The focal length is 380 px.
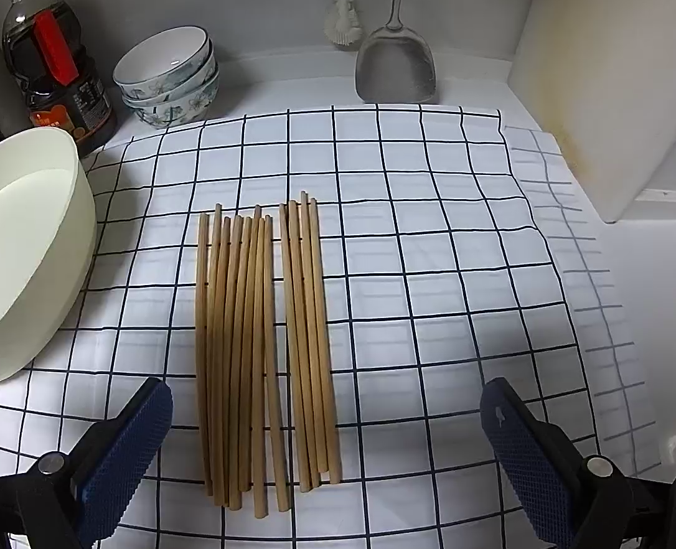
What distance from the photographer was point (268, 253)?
317mm

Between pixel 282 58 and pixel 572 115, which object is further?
pixel 282 58

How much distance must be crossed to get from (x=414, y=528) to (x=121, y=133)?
0.528 meters

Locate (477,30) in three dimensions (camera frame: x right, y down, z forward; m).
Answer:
(0.194, -0.337, 0.425)

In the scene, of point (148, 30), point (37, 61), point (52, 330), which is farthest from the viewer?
point (148, 30)

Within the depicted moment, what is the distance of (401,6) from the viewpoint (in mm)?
396

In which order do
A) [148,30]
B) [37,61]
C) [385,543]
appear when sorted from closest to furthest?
[385,543] → [37,61] → [148,30]

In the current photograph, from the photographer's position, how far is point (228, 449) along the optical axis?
235 mm

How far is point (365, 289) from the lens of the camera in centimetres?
30.6

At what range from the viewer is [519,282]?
1.011ft

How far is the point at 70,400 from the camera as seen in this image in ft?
0.799

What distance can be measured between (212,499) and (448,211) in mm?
310

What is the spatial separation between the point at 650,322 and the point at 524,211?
18.0cm

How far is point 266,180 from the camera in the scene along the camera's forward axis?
36.5cm

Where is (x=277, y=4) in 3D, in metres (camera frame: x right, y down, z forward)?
(-0.071, -0.333, 0.383)

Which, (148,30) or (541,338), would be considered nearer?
(541,338)

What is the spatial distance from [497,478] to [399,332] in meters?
0.134

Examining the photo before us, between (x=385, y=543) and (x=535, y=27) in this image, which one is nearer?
(x=385, y=543)

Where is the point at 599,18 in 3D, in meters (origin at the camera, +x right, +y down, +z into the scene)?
(0.283, -0.277, 0.269)

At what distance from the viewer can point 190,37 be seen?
36.1cm

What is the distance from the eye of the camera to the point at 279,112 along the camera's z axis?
0.387m

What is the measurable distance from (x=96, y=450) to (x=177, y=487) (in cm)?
19.5

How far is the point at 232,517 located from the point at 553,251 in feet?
1.145
